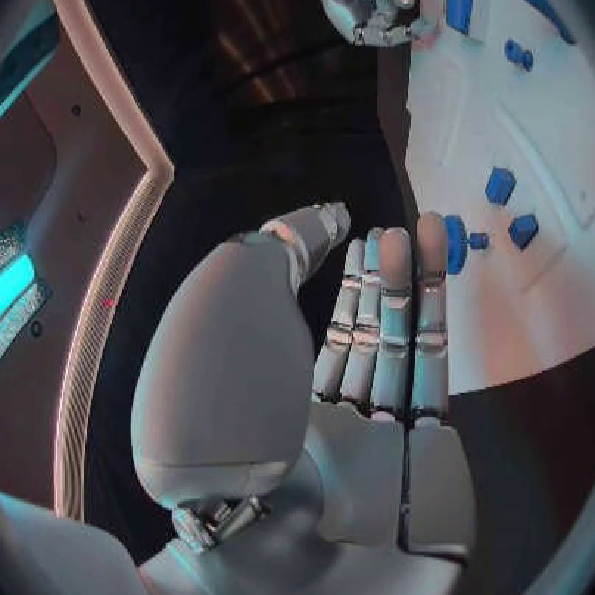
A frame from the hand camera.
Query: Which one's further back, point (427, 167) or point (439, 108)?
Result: Point (427, 167)
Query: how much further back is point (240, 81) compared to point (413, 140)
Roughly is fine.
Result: 553 millimeters
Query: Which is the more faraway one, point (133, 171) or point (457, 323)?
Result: Point (133, 171)
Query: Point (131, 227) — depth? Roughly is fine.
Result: 1213 millimeters
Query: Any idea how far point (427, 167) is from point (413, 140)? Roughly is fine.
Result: 68 millimeters
